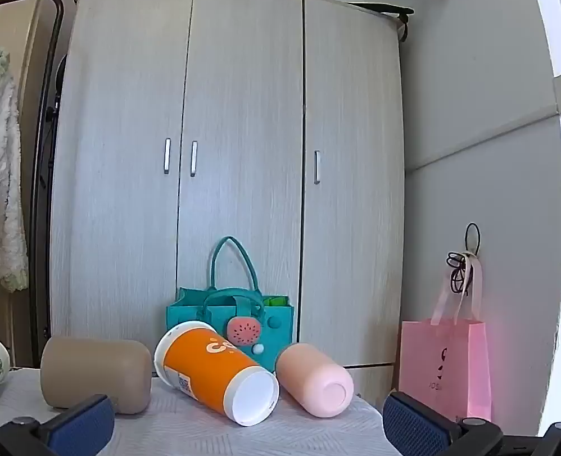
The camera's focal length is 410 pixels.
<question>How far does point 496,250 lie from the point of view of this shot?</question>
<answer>about 89.5 centimetres</answer>
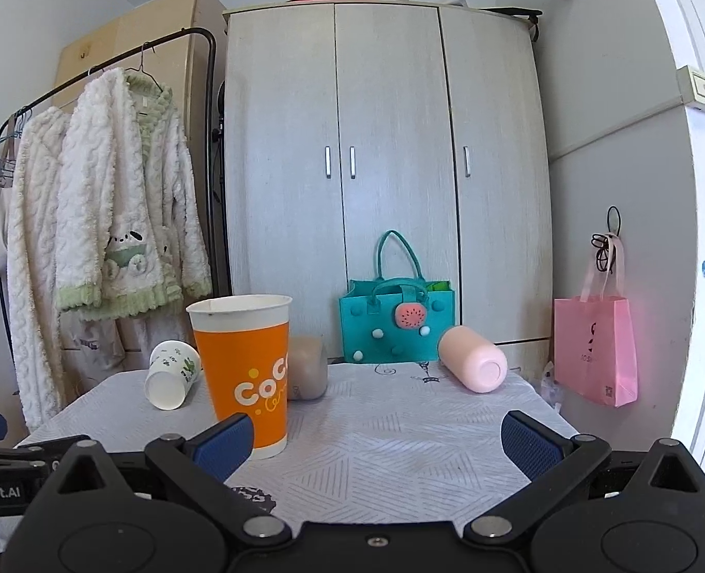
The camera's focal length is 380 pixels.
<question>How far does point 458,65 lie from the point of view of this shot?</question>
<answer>about 110.4 centimetres</answer>
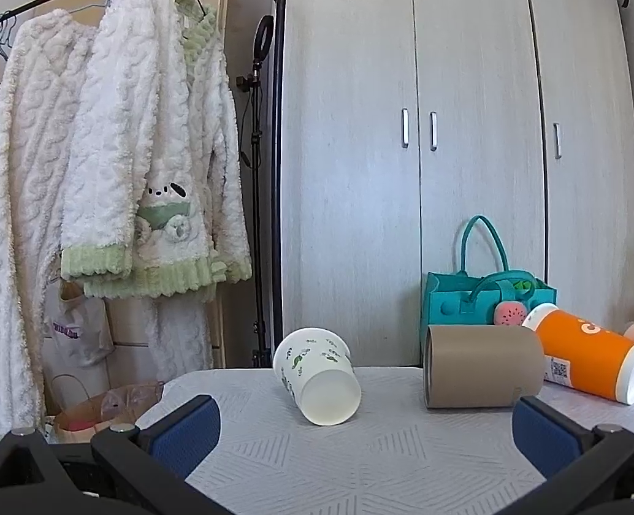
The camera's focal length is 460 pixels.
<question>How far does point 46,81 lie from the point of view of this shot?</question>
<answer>about 77.6 centimetres</answer>
